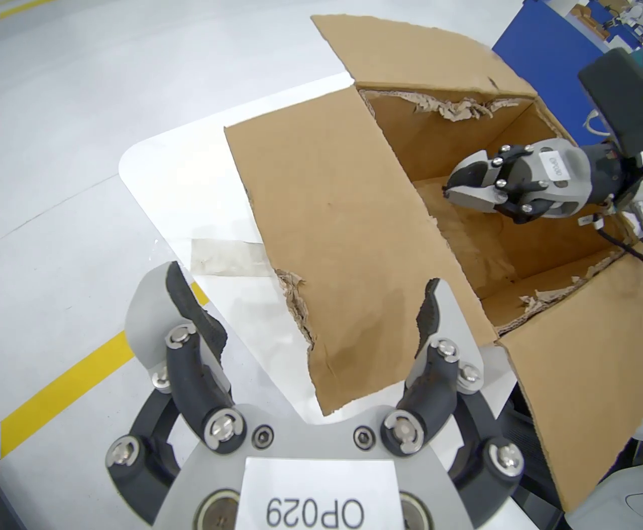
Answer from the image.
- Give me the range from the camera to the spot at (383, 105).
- The spot at (383, 105) sits about 22.6 cm away.
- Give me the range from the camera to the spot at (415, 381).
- The spot at (415, 381) sits about 8.0 cm away.
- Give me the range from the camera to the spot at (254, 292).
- The spot at (254, 292) sits about 28.6 cm away.
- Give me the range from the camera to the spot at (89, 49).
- The spot at (89, 49) sits about 42.0 cm away.
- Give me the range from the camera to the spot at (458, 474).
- The spot at (458, 474) sits about 6.5 cm away.
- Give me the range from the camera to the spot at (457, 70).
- The spot at (457, 70) sits about 25.0 cm away.
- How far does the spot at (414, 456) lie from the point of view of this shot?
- Estimated at 5.6 cm.
